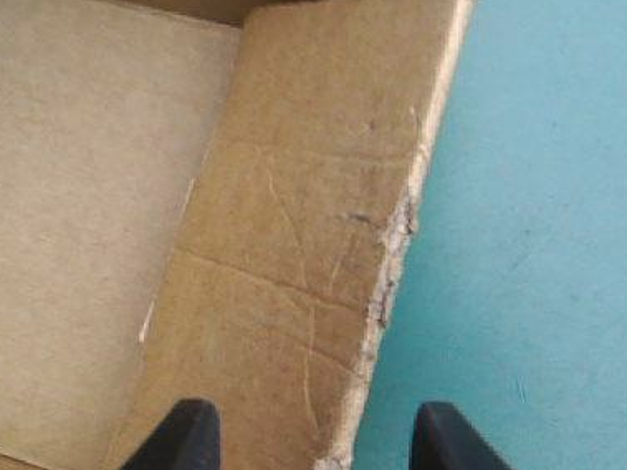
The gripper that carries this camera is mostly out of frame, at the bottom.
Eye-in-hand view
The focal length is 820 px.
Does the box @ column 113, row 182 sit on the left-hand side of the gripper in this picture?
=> yes
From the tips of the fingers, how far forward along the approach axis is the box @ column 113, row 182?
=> 6.4 in
